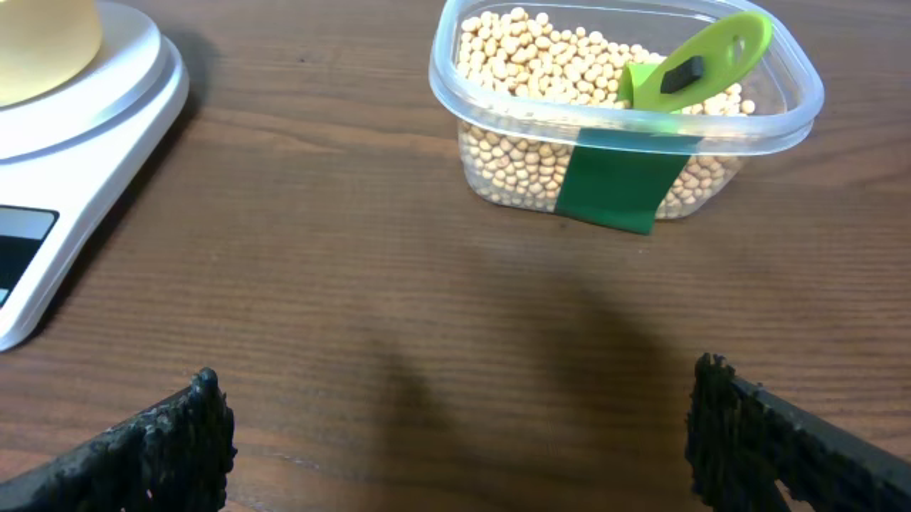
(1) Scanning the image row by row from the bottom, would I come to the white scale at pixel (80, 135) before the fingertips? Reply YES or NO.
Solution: NO
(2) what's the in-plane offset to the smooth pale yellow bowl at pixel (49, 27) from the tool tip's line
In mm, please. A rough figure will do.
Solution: 182 mm left / 78 mm up
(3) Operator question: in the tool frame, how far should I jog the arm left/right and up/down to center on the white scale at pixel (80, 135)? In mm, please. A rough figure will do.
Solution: 184 mm left / 30 mm up
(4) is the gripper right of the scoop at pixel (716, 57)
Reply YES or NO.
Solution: NO
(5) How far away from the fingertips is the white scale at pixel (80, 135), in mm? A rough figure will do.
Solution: 243 mm
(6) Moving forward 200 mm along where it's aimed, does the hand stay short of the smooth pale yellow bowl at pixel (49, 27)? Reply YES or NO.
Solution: NO
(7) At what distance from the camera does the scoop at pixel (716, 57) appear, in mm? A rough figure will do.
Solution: 145 mm
